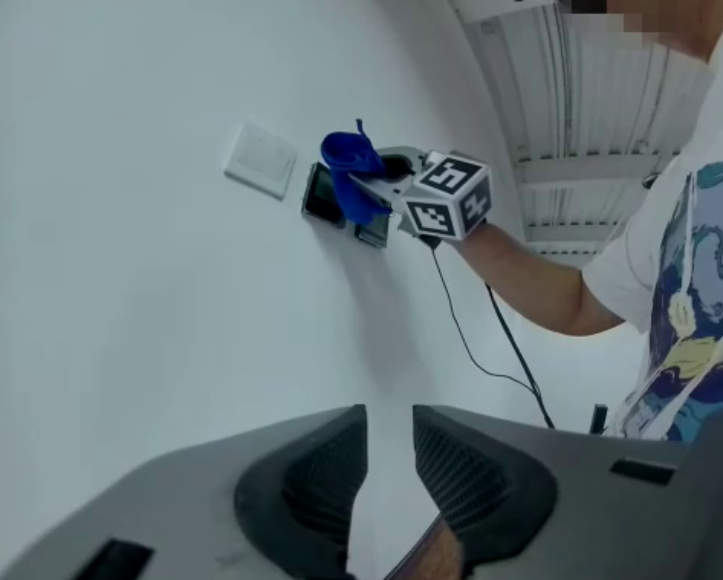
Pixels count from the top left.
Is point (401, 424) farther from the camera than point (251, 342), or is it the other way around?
point (401, 424)
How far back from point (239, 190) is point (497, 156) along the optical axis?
approximately 1.242 metres
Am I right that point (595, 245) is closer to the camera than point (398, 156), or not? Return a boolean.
false
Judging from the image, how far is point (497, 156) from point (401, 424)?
approximately 2.002 metres
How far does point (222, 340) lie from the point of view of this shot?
approximately 0.269 metres
